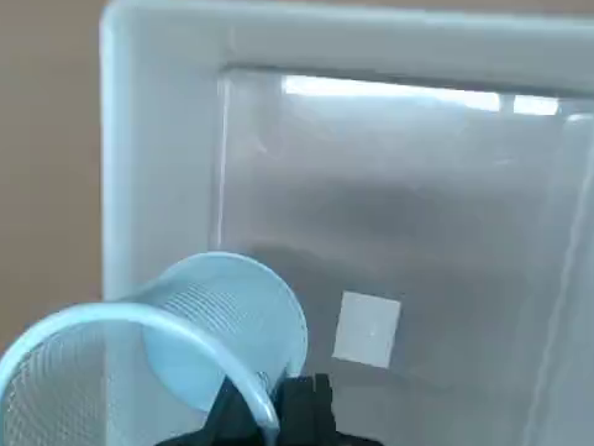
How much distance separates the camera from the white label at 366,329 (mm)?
Roughly 297 millimeters.
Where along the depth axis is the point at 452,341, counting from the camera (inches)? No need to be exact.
Estimated at 11 inches.
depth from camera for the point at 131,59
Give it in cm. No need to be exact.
Its depth is about 20 centimeters.
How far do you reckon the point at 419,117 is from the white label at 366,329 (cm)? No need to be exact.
It comes to 13 centimeters.
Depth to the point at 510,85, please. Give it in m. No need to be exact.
The camera is 0.26 meters from the point at 510,85.
